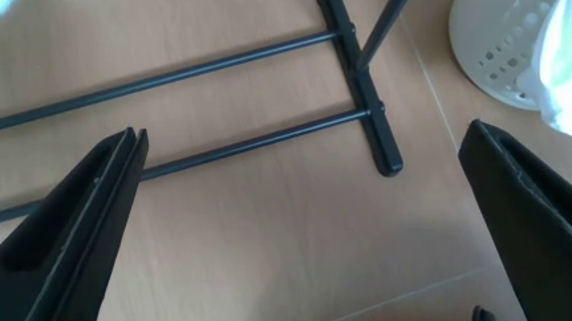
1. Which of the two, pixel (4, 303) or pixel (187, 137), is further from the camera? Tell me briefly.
Farther: pixel (187, 137)
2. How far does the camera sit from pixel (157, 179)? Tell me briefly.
Roughly 775 mm.
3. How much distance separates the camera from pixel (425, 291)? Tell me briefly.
Looks like 765 mm.
